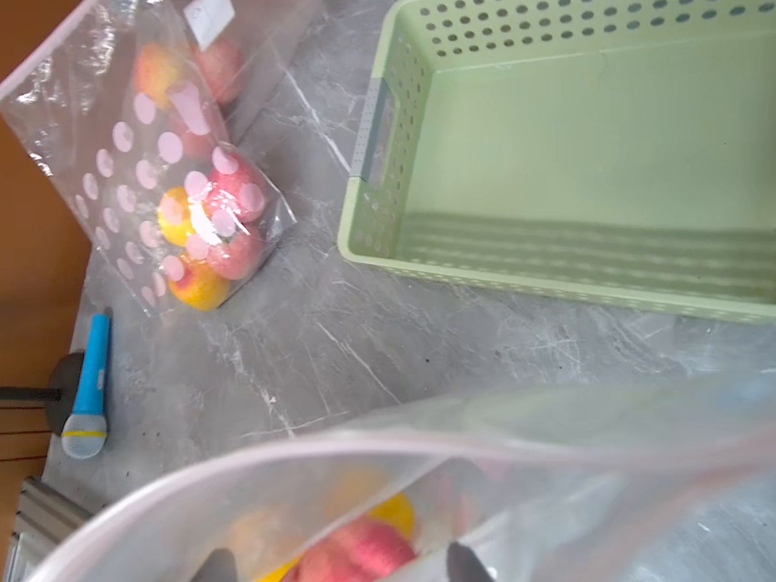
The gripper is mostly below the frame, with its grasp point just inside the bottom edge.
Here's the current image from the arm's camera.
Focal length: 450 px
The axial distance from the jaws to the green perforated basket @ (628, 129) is 304 millimetres.
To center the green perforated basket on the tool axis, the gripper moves 215 millimetres to the right and 56 millimetres up.
